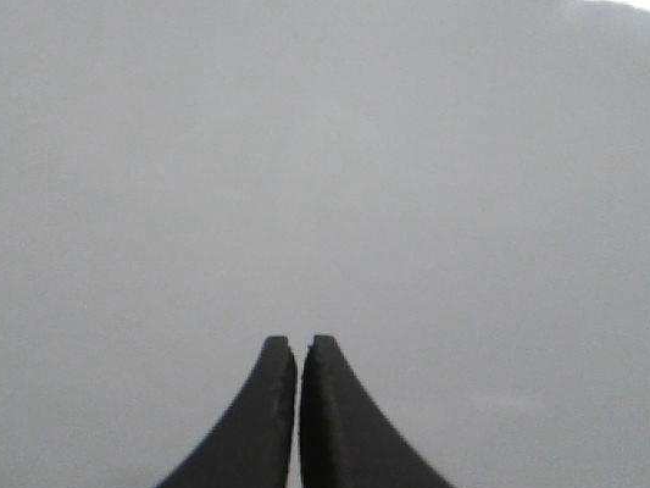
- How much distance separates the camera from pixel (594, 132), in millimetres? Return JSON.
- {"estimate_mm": 268}
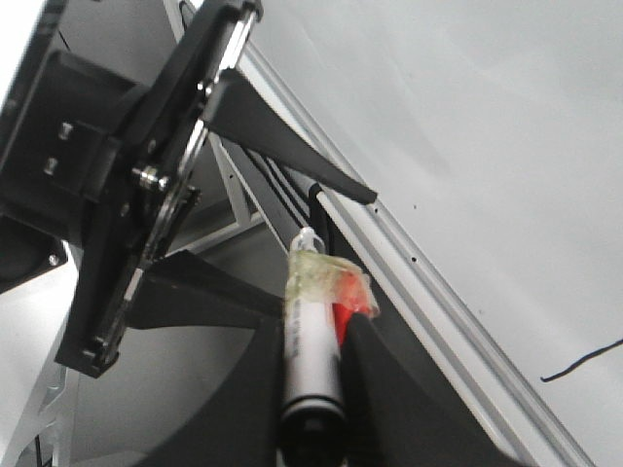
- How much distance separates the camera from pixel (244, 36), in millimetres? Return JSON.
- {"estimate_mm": 185}
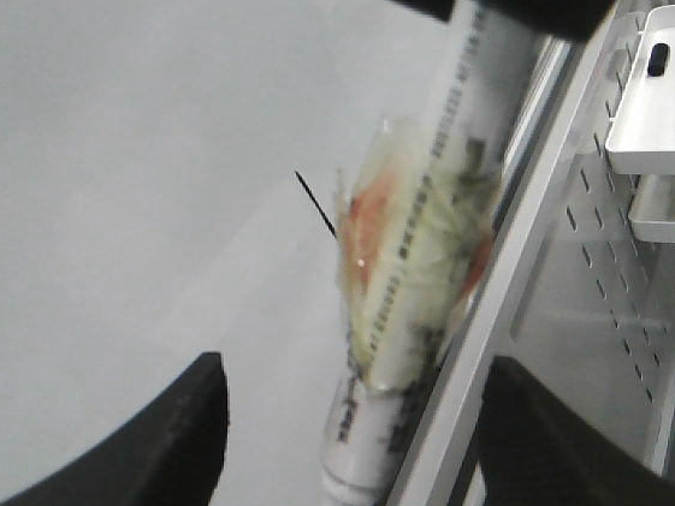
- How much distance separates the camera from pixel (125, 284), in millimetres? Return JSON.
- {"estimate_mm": 180}
